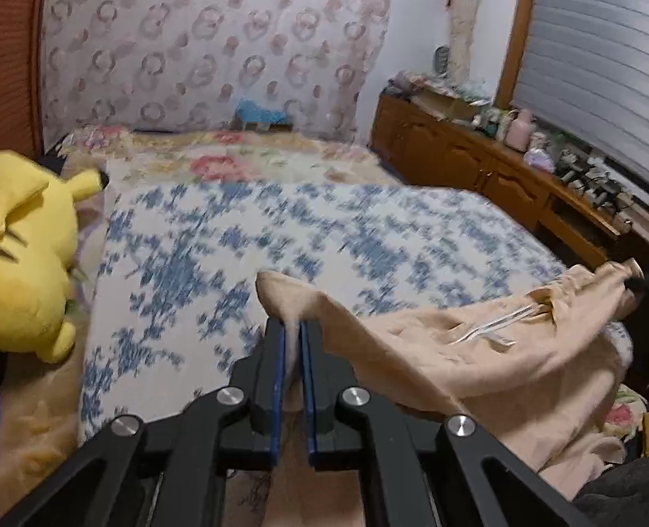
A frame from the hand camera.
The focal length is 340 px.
The distance from the camera to the spot at pixel [338, 182] comes out to 4.2 feet.
Of the two, the spot at pixel [444, 229] and the spot at pixel [197, 61], the farther is the spot at pixel [197, 61].
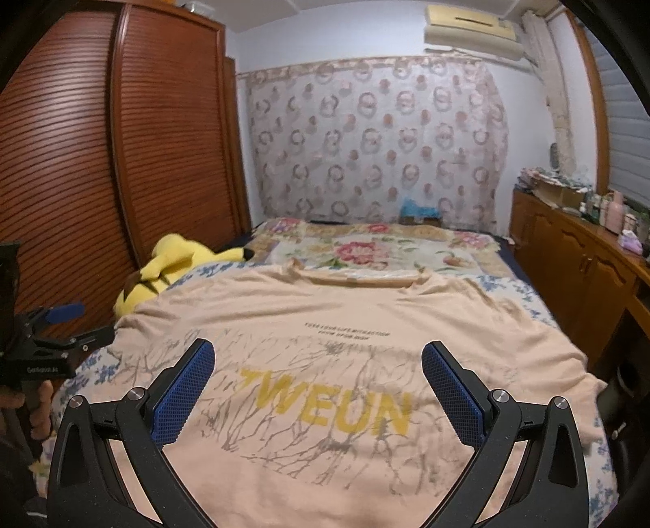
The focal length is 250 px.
The distance from the camera to the spot at pixel [254, 319] comes out to 1.1 feet.
Of the two, the spot at pixel [272, 202] and the spot at pixel [456, 202], the farther is the spot at pixel [272, 202].
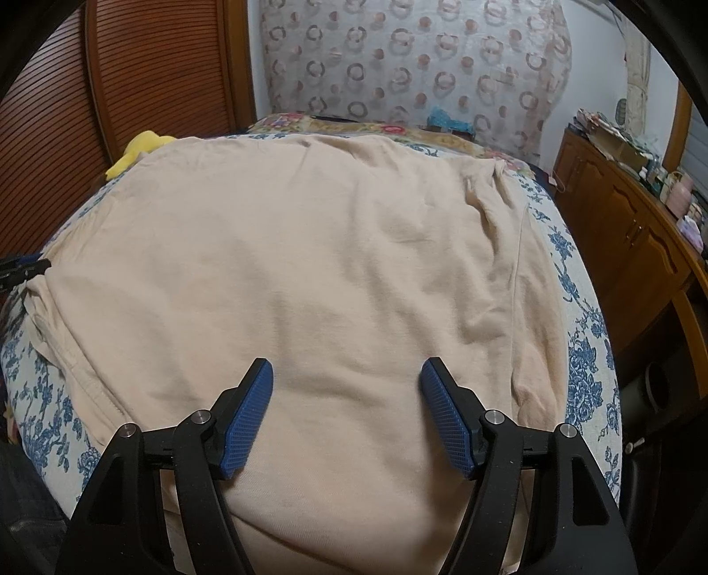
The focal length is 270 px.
The distance from the camera to the spot at pixel [266, 118] comes out to 4.1 feet.
Of the two, the spot at pixel [290, 252] and the spot at pixel [287, 144], the farther is the spot at pixel [287, 144].
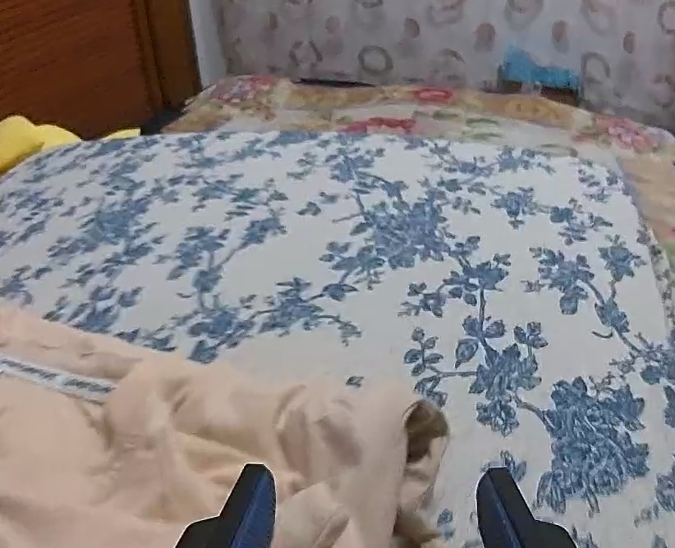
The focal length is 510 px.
The distance from the camera to the spot at pixel [674, 50] comes out to 5.0 feet.
Of the two, the spot at pixel [383, 235] and the spot at pixel [207, 389], the farther is the spot at pixel [383, 235].
